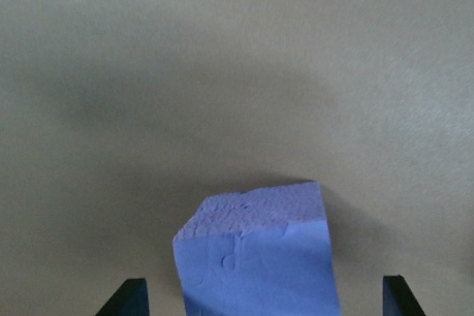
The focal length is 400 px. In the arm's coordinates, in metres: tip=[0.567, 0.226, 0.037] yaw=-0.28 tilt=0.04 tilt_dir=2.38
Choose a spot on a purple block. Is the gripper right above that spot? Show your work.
Purple block: at (261, 280)
Spot straight below the gripper: (266, 282)
Offset right in the image ≈ 0.000 m
Offset up in the image ≈ 0.009 m
Image right, in the arm's axes = (cos(yaw), sin(yaw)) = (cos(-0.28), sin(-0.28)) = (0.961, -0.276)
Image up, in the arm's axes = (-sin(yaw), cos(yaw)) = (0.276, 0.961)
Move = offset right * image right + offset up * image up = 0.000 * (0.961, -0.276) + 0.009 * (0.276, 0.961) = (0.002, 0.009) m
New position = tip + move = (0.567, 0.226) + (0.002, 0.009) = (0.569, 0.235) m
Length of the move = sqrt(0.002^2 + 0.009^2) = 0.009 m
Lined up (within 0.02 m)? 0.009 < 0.02, so yes
